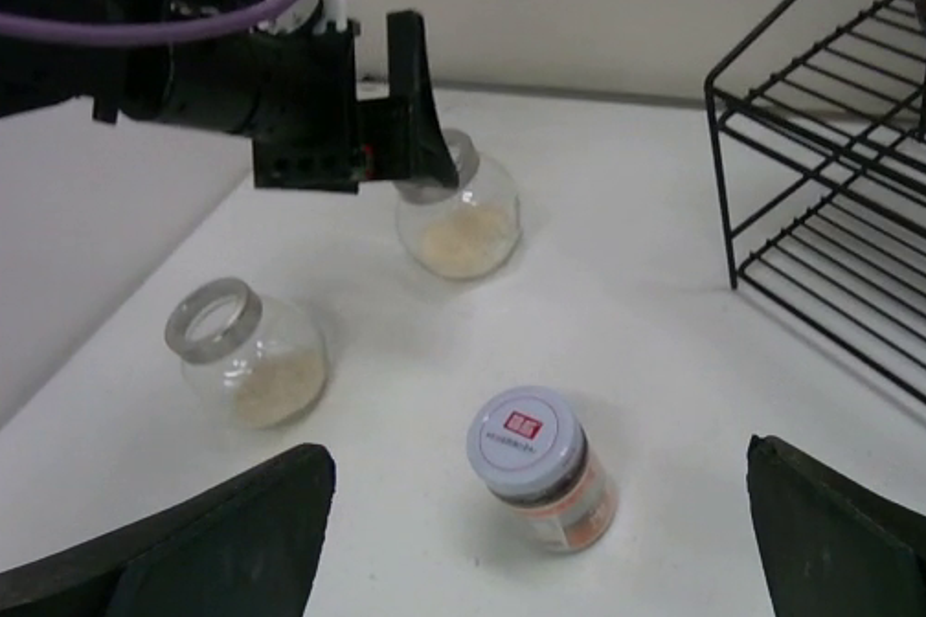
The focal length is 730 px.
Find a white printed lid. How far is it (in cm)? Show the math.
Position in the image: (526, 439)
Opposite edges: (479, 473), (570, 408)
Span in the image = sqrt((570 - 479)**2 + (473 - 408)**2) = 112 px
Real span ~ 5.8 cm
Distance = focal length * real span / span in the image = 730 * 5.8 / 112 = 37.8 cm
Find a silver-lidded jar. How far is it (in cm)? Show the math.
Position in the image: (252, 351)
Opposite edges: (190, 294), (305, 410)
Span in the image = sqrt((305 - 190)**2 + (410 - 294)**2) = 163 px
Real span ~ 11.8 cm
Distance = focal length * real span / span in the image = 730 * 11.8 / 163 = 52.8 cm
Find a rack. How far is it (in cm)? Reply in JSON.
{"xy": [897, 274], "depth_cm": 48.9}
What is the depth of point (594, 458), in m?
0.414
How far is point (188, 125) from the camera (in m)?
0.354
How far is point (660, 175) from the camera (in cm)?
61.8
